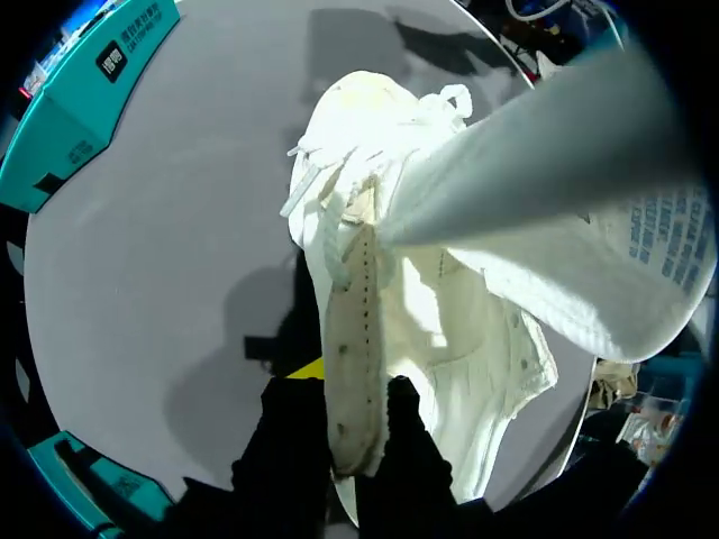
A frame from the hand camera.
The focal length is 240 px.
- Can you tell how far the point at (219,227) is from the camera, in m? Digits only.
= 0.150
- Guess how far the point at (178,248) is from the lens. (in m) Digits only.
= 0.145
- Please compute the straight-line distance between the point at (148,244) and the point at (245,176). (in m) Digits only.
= 0.100
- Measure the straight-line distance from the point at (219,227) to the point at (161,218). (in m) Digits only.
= 0.061
